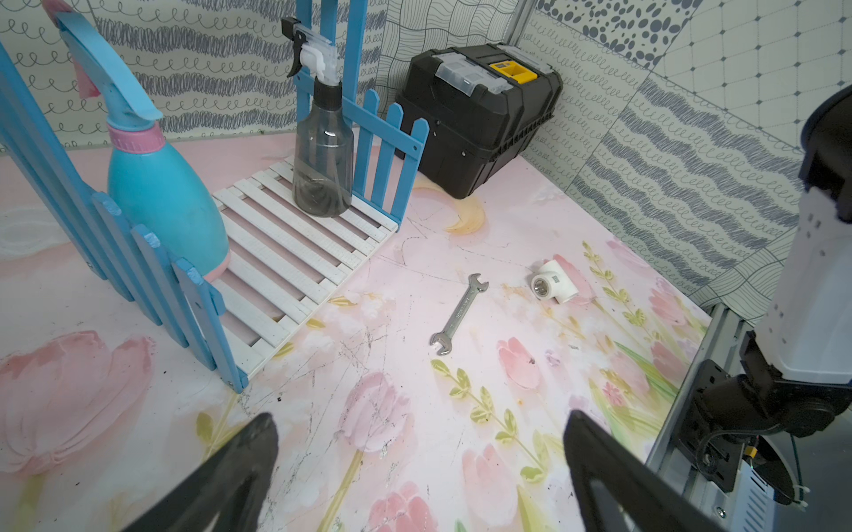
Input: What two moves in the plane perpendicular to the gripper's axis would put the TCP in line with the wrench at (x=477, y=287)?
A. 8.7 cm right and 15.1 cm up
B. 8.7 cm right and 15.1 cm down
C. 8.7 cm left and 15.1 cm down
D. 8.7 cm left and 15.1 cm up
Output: B.
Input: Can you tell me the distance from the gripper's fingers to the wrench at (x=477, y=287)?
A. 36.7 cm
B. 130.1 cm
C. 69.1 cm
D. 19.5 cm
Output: A.
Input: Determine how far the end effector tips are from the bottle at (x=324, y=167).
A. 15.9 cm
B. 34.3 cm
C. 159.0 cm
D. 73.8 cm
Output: B.
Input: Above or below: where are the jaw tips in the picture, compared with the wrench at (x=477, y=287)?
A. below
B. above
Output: A.
